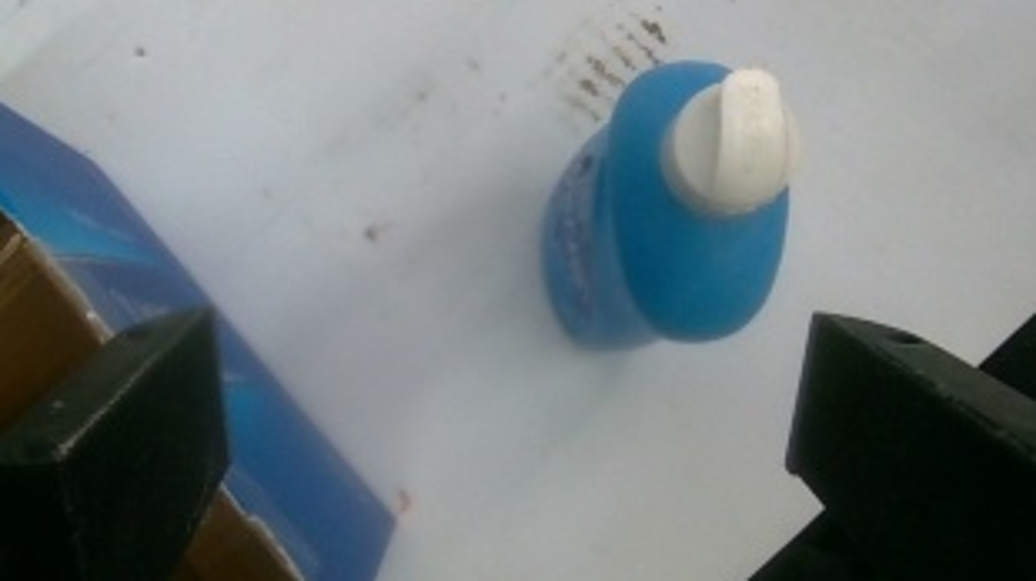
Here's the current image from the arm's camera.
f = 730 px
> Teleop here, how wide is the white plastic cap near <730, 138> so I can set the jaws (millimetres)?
31
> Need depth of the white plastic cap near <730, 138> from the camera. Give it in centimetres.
17.5
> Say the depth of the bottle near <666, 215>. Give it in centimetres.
19.8
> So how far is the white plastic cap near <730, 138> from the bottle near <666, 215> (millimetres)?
29
